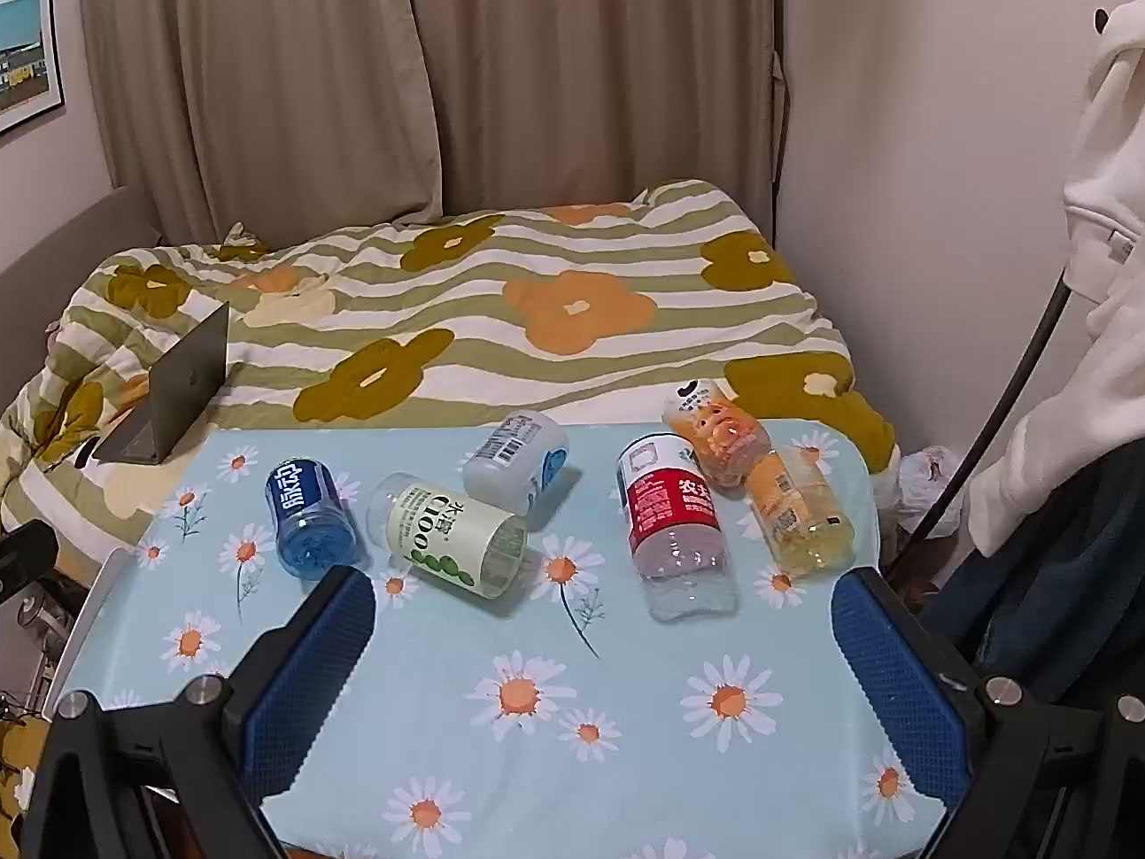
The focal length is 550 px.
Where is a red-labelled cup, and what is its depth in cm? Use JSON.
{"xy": [674, 533], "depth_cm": 34.7}
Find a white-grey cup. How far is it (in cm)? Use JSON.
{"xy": [521, 468], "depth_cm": 40.3}
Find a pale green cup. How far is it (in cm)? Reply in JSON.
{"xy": [448, 533], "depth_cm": 34.9}
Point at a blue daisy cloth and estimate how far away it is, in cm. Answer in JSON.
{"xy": [599, 701], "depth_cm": 31.4}
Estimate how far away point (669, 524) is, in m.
0.348
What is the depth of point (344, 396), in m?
0.866
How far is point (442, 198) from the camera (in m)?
1.376
